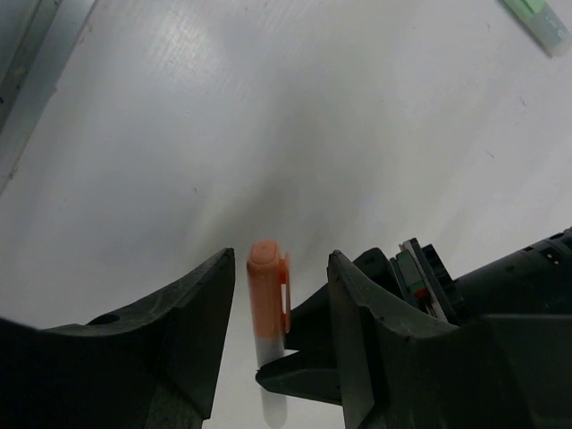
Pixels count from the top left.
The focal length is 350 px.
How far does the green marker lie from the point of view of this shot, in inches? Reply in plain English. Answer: 13.0 inches.
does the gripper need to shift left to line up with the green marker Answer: no
